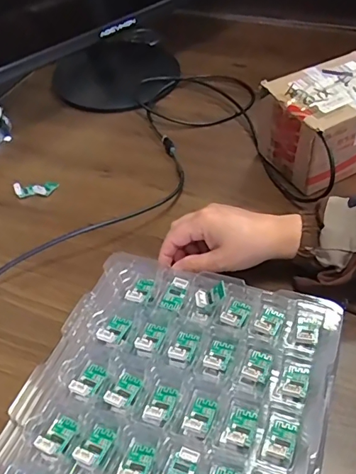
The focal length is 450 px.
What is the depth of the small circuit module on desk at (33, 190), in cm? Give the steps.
Edges: (12, 187), (58, 186)
True span ≈ 5.6 cm
Apparent span = √((58 - 12)² + (187 - 186)²) = 46 px
Distance = focal length × true span / apparent span = 450 × 5.6 / 46 = 54.8 cm
